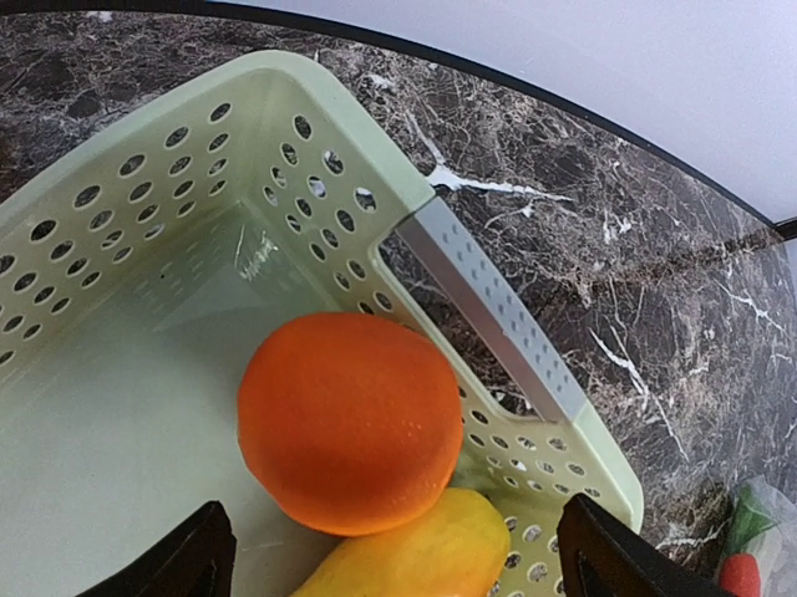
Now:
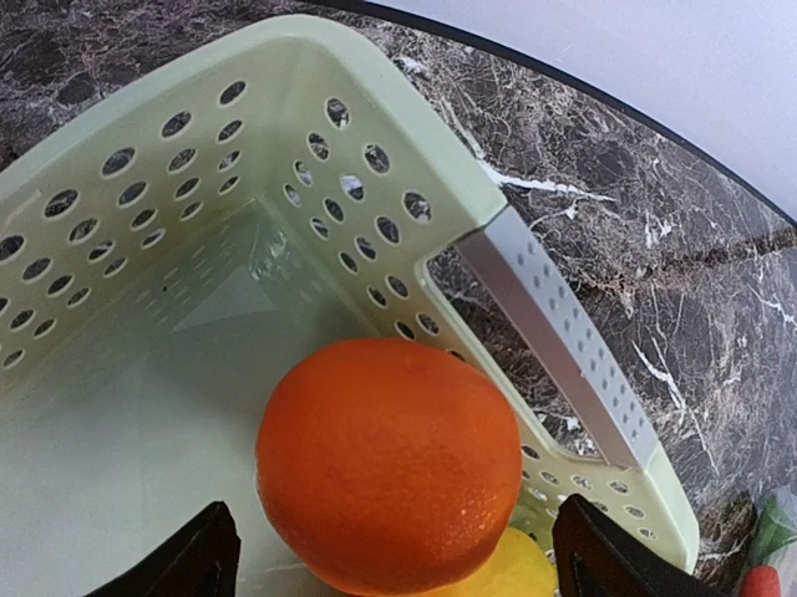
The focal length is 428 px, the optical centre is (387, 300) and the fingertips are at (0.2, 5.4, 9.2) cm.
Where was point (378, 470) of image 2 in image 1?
[331, 403]
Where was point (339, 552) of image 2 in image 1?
[302, 478]
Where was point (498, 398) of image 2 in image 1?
[436, 355]
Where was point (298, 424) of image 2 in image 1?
[269, 372]
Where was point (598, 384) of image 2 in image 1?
[520, 342]
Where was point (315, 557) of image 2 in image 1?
[282, 487]
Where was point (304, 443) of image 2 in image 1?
[273, 386]
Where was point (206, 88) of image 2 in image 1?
[198, 109]
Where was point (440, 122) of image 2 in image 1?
[380, 131]
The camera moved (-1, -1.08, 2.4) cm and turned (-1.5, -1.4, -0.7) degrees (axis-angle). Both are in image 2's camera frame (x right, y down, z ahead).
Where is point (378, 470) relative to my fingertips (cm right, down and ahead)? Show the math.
Match in image 1: (331, 403)
Lens distortion: small
With the camera's turn undone = (331, 403) rotated by (1.5, 1.4, 0.7) degrees = (341, 390)
Shift in y = 390 - 470 = -80 px
Pixels from centre = 390 - 300 = 90 px
Depth = (focal length * move down - pixels from centre * move ahead) / shift = (428 * (-1.08) - 90 * 2.4) / (-80) = (-462.24 - 216) / (-80) = -678.24 / (-80) = 8.5 cm
Right of the camera ~ -0.2 cm
Down from the camera ~ 3.6 cm
From the fingertips = (right, down, depth) - fingertips = (-0.2, 3.6, 8.5) - (0.2, 5.4, 9.2) = (-0.4, -1.8, -0.7) cm
Between the fingers? no
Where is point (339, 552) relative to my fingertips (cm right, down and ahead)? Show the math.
Match in image 1: (302, 478)
Lens distortion: too large to triangulate
Estimated depth ~ 8.2 cm
Right of the camera ~ -1.1 cm
Down from the camera ~ 5.6 cm
From the fingertips = (right, down, depth) - fingertips = (-1.1, 5.6, 8.2) - (0.2, 5.4, 9.2) = (-1.3, 0.2, -1.0) cm
Between the fingers? yes
